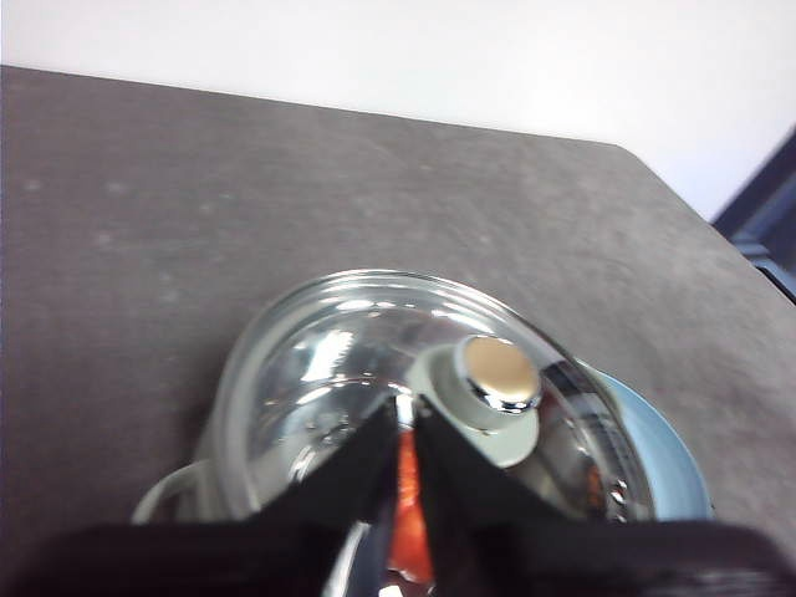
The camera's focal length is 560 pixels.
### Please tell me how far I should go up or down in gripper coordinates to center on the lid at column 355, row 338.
7.6 centimetres down

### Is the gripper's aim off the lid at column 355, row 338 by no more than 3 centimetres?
no

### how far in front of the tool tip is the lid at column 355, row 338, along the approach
20.8 centimetres

